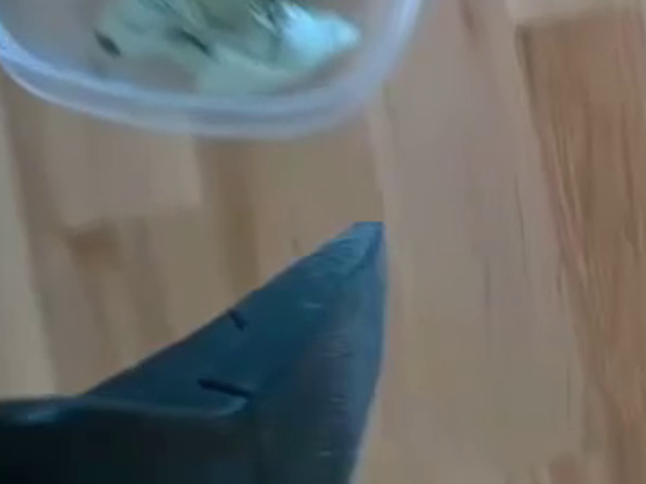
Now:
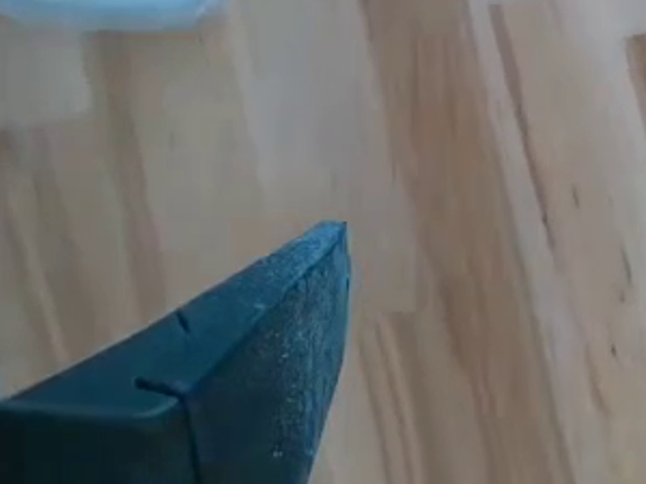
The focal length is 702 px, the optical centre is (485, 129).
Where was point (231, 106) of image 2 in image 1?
[366, 198]
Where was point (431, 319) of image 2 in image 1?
[598, 466]
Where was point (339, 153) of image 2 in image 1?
[493, 258]
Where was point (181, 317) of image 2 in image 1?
on the gripper
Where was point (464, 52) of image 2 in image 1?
out of view
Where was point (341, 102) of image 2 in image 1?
[497, 194]
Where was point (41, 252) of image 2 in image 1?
hidden
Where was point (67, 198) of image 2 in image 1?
[173, 308]
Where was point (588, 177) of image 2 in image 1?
out of view
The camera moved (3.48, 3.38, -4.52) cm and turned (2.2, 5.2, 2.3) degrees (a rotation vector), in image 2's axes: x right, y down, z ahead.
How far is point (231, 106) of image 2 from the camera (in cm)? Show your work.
Same point in image 1: (366, 198)
Lens distortion: small
With the camera's turn undone = (366, 198) rotated by (-2.2, -5.2, -2.3) degrees = (302, 233)
Disparity in y = 233 - 106 = 127 px
Pixels from centre = 233 - 129 = 104 px
Depth = (focal length * move down - pixels from centre * move ahead) / disparity = (702 * 3.38 - 104 * (-4.52)) / 127 = (2372.76 - (-470.08)) / 127 = 2842.84 / 127 = 22.4 cm
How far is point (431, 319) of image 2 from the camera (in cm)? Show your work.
Same point in image 1: (598, 466)
Lens distortion: small
With the camera's turn undone = (598, 466) rotated by (-2.2, -5.2, -2.3) degrees = (549, 492)
Disparity in y = 492 - 319 = 173 px
Pixels from centre = 492 - 129 = 363 px
Depth = (focal length * move down - pixels from centre * move ahead) / disparity = (702 * 3.38 - 363 * (-4.52)) / 173 = (2372.76 - (-1640.76)) / 173 = 4013.52 / 173 = 23.2 cm
